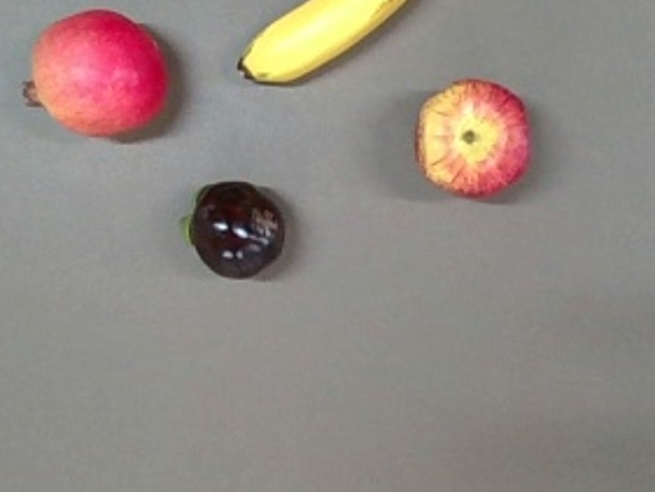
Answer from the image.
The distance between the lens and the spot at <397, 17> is 59.4 centimetres.
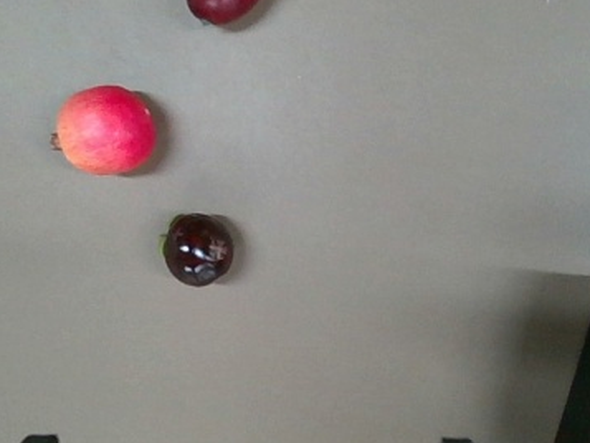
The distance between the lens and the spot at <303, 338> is 57.7 centimetres.
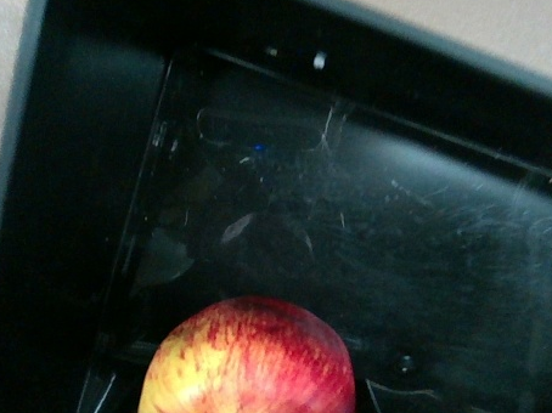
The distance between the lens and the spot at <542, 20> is 20.6 centimetres.
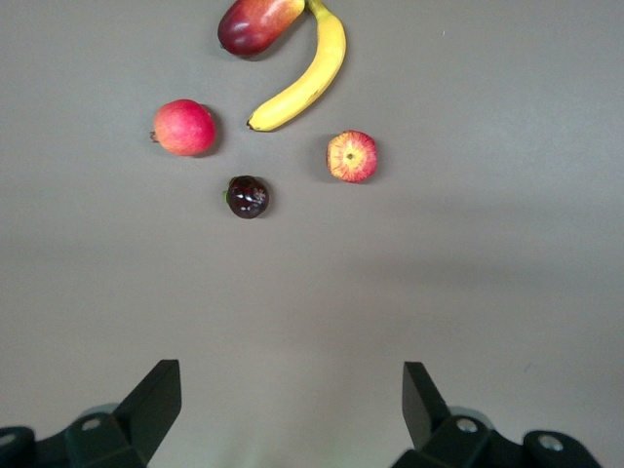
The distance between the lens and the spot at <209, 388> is 64.6 centimetres.
